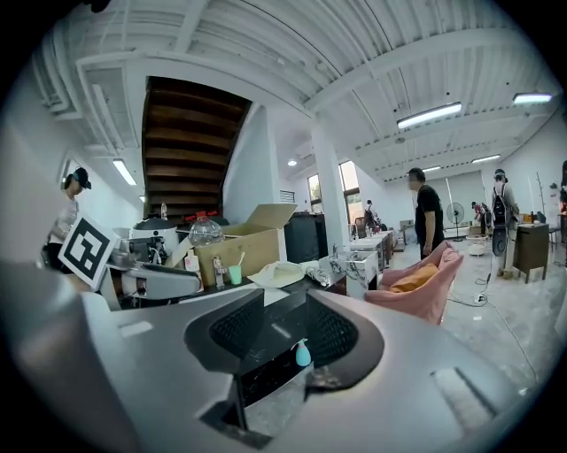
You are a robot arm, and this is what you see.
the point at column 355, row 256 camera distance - 137.5 centimetres
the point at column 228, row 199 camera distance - 236.6 centimetres
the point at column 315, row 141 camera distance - 181.0 centimetres
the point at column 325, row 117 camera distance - 179.2 centimetres
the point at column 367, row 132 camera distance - 209.4 centimetres
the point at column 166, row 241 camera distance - 110.4 centimetres
